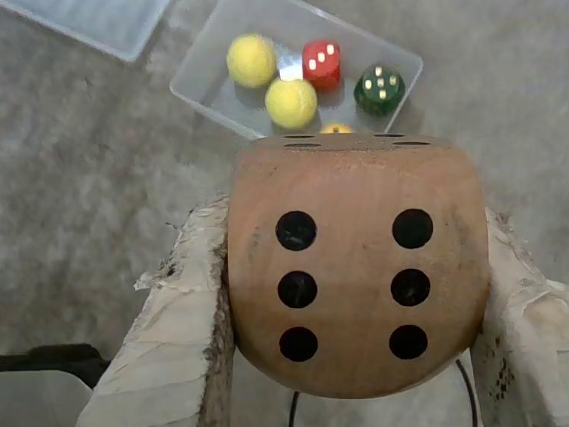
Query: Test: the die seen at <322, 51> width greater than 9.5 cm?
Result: No
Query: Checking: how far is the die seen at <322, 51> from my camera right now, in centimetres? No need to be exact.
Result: 61 cm
